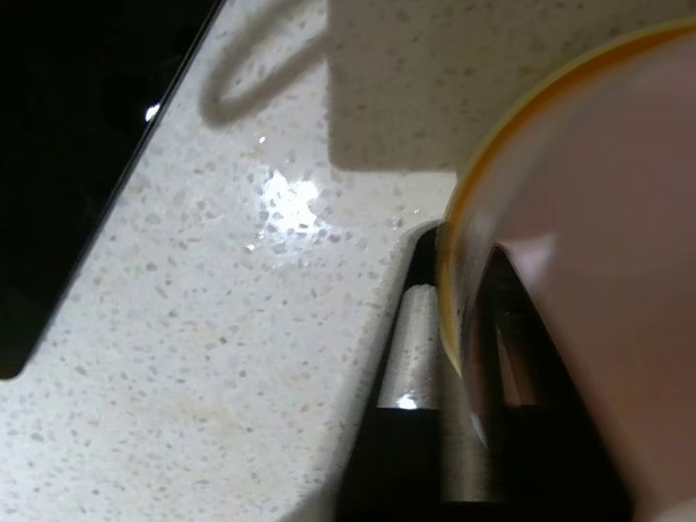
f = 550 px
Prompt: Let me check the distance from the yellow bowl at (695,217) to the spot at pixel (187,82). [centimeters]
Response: 15.7 cm

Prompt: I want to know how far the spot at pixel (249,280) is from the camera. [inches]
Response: 7.8 in

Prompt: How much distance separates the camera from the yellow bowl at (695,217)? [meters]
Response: 0.152 m

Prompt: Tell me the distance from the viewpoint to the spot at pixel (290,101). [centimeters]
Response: 17.1 cm

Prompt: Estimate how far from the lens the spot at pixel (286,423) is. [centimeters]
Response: 22.7 cm

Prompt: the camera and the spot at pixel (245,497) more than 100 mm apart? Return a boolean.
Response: true

